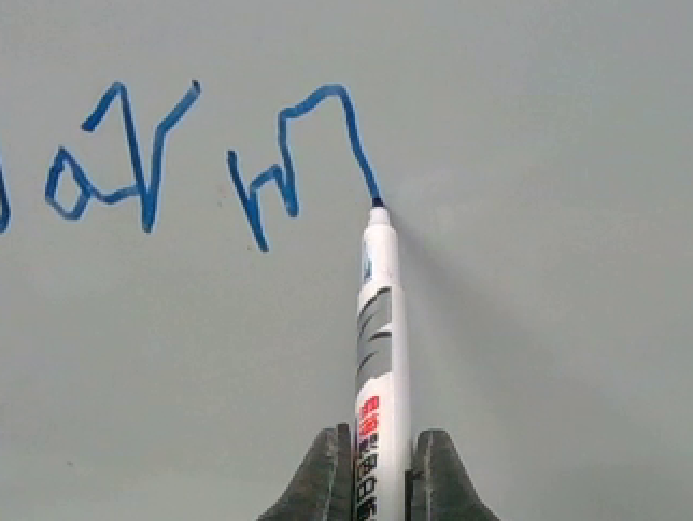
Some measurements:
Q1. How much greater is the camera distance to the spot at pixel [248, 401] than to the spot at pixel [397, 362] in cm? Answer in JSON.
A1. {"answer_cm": 8.6}

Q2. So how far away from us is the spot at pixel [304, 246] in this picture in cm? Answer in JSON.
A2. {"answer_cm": 20.8}

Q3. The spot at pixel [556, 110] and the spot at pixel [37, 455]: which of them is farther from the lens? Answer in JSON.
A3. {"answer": "spot at pixel [37, 455]"}

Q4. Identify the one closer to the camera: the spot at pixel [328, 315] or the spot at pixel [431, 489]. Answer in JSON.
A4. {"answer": "spot at pixel [431, 489]"}

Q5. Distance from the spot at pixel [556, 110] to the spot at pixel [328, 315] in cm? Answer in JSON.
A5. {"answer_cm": 7.7}

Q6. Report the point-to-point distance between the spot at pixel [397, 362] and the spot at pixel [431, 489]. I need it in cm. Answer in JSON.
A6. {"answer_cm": 3.9}

